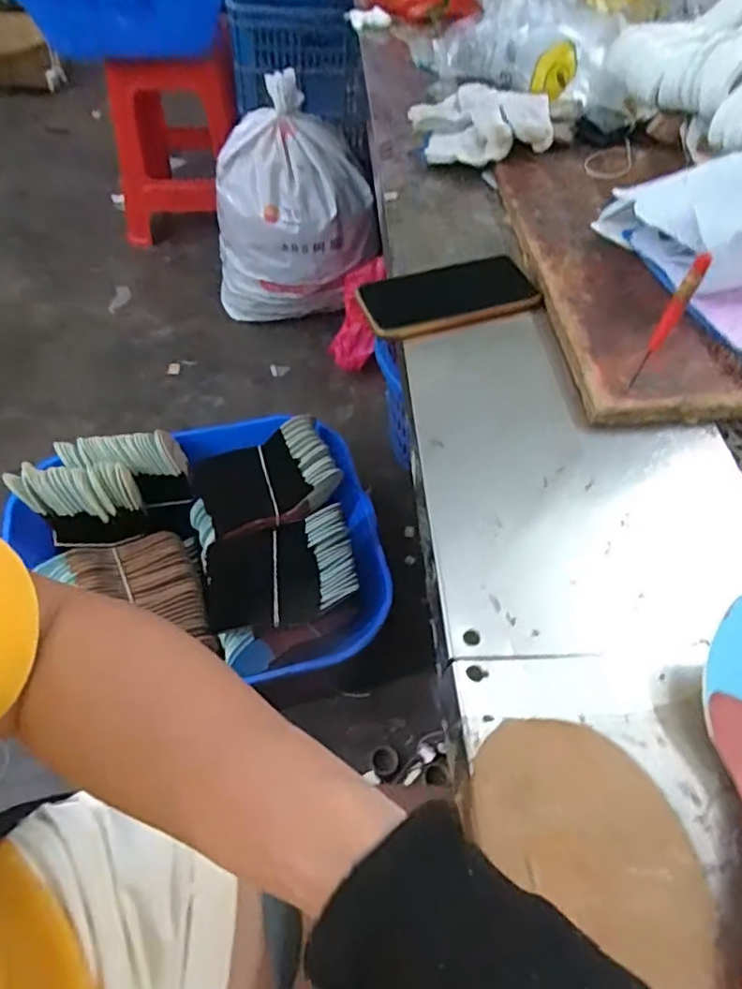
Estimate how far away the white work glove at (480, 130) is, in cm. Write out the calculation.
Edges: (415, 131), (547, 97)
Physical size ≈ 16.1 cm
Size in the image = √((547 − 415)² + (131 − 97)²) = 136 px
Focal length ≈ 620 px
Distance = focal length × physical size ÷ size in the image = 620 × 16.1 ÷ 136 = 73.4 cm
